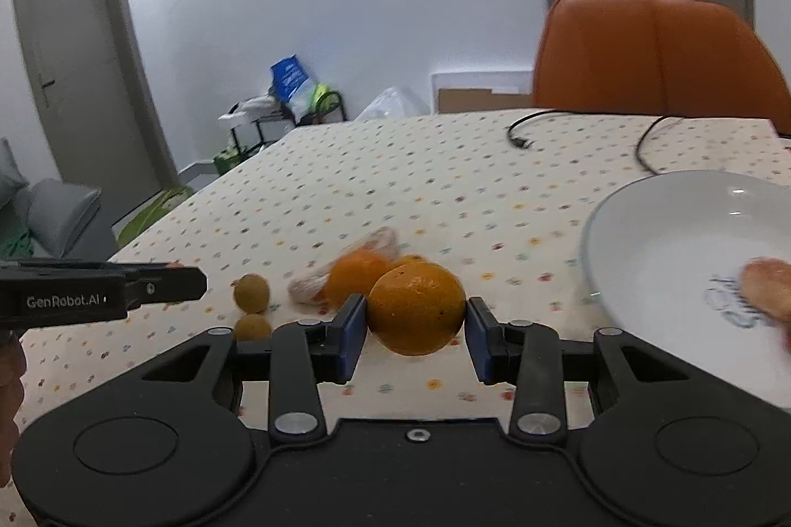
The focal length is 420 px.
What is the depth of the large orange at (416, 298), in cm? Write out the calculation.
Actual span ≈ 3.0 cm
Edge pixels: (416, 262), (416, 355)
Apparent span = 355 − 262 = 93 px
Distance = focal length × actual span / apparent span = 420 × 3.0 / 93 = 13.5 cm
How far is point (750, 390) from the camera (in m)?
0.138
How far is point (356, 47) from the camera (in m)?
1.822
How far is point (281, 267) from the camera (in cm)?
30.6
